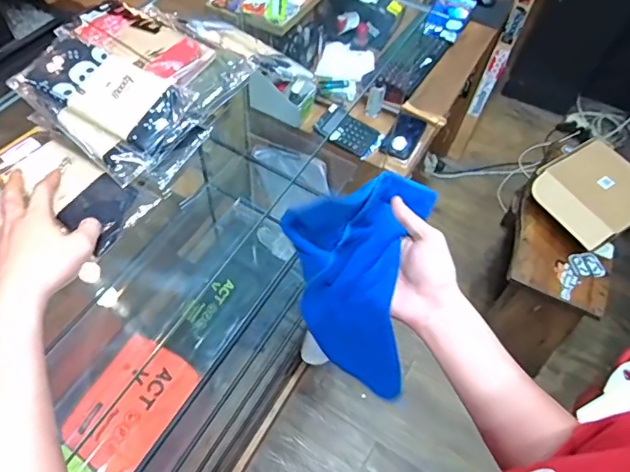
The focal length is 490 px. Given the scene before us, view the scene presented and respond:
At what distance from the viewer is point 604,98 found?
228.4 centimetres

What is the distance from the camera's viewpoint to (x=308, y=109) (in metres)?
1.212

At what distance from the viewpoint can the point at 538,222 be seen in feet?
4.672

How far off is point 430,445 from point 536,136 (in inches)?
56.62

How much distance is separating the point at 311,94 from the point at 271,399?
925 millimetres

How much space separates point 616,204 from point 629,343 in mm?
596

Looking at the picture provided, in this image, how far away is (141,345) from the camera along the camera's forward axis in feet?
4.065

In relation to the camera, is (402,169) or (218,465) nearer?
(402,169)

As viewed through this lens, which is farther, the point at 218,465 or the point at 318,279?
the point at 218,465

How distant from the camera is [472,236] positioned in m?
1.957

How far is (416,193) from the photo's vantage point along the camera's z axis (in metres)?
0.513

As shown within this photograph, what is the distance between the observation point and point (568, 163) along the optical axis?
1.393 meters

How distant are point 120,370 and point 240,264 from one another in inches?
15.85

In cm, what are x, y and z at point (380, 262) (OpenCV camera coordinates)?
(6.6, 2.6, 49.8)

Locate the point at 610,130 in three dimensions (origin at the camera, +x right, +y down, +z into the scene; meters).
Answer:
(1.344, -0.482, 2.264)

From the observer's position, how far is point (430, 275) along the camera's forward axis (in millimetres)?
474

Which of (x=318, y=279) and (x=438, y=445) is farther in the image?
(x=438, y=445)

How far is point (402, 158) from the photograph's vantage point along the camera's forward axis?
118.6cm

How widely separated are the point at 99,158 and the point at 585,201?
1278mm

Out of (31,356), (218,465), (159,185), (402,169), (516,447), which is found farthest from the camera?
(218,465)

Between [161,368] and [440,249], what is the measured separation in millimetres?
915

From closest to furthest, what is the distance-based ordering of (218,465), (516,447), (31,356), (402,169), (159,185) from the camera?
(31,356) → (516,447) → (159,185) → (402,169) → (218,465)

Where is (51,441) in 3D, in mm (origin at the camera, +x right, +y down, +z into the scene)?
(-200, 156, 364)
